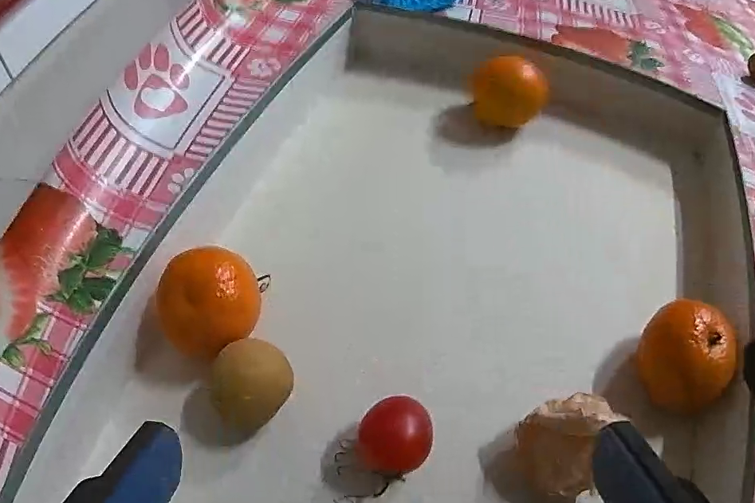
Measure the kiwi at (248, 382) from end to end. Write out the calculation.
True size ≈ 2.5 cm
Opposite edges: (218, 353), (278, 412)
Apparent size = √((278 − 218)² + (412 − 353)²) = 84 px
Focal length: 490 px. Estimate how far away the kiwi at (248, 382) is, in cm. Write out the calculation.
Depth = focal length × true size ÷ apparent size = 490 × 2.5 ÷ 84 = 14.6 cm
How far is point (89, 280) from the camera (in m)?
0.174
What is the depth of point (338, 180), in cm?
20.3
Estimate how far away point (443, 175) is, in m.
0.204
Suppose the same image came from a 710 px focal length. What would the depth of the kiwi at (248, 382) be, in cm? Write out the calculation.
Depth = focal length × true size ÷ apparent size = 710 × 2.5 ÷ 84 = 21.1 cm
